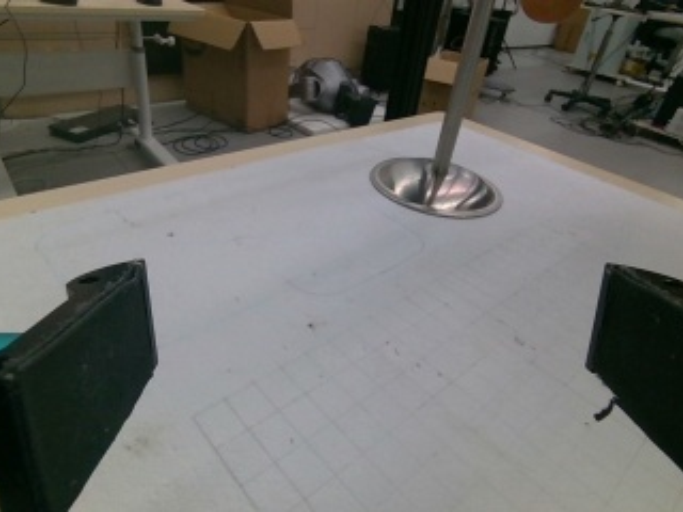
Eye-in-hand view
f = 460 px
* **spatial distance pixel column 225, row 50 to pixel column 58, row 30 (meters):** 0.7
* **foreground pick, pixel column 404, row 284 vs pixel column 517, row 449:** pixel column 517, row 449
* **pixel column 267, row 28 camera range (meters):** 2.2
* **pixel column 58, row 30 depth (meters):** 1.9
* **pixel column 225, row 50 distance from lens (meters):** 2.2
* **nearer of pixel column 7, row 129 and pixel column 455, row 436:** pixel column 455, row 436
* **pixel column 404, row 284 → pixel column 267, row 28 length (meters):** 2.1
